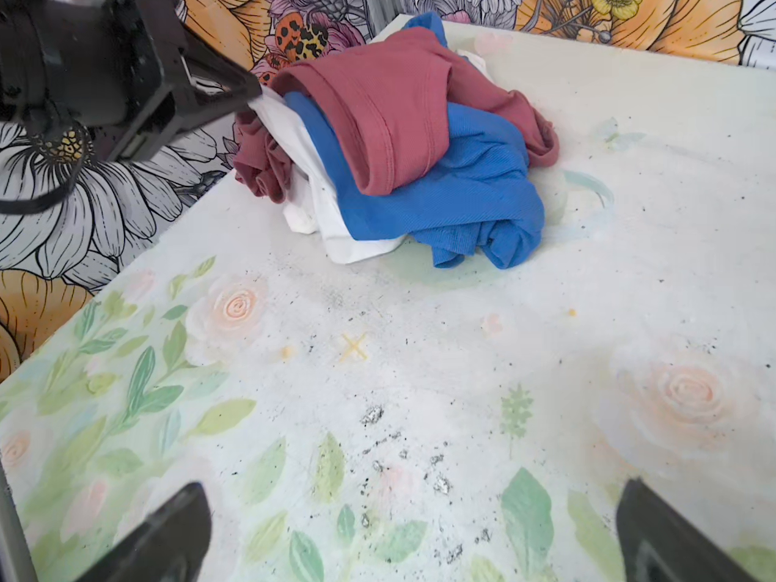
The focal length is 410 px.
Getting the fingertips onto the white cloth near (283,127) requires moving 9.7 centimetres left, 3.5 centimetres up and 27.0 centimetres forward.
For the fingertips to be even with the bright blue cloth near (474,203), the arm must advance 24.6 centimetres.
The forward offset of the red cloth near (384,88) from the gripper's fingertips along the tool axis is 29.0 centimetres.
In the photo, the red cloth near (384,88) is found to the left of the gripper.
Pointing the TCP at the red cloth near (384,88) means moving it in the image up.
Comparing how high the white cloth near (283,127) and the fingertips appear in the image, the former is higher.
